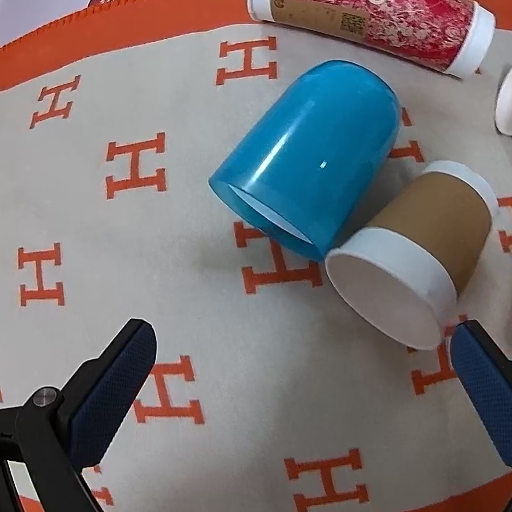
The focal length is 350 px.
Is the width of the blue cup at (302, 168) shorter than 90 millimeters?
[A] Yes
[B] No
A
To get the H-patterned cloth at (283, 441) to the blue cup, which way does it have to go in the frame: down or up?
[A] up
[B] down
A
